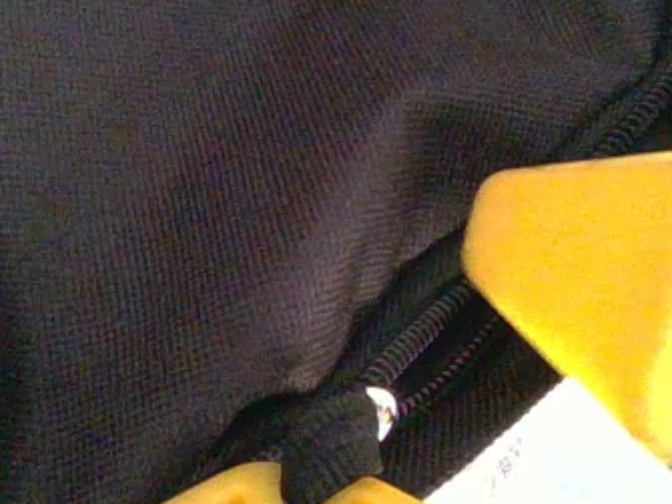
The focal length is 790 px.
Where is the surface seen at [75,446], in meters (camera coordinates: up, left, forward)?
(-0.034, 0.046, 0.137)

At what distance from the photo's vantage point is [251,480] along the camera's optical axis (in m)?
0.087

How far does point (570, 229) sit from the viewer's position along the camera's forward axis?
101 millimetres

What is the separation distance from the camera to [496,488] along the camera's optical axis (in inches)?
11.26

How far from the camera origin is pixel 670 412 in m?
0.088

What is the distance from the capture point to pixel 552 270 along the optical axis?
0.102 metres

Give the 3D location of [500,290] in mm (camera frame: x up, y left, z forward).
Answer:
(-5, -22, 109)

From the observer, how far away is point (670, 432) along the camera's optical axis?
0.088 m

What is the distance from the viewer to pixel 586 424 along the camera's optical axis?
0.312 metres

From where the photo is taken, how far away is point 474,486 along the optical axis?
0.280 m

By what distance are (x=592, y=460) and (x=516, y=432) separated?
0.046 m

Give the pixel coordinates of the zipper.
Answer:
(436,318)
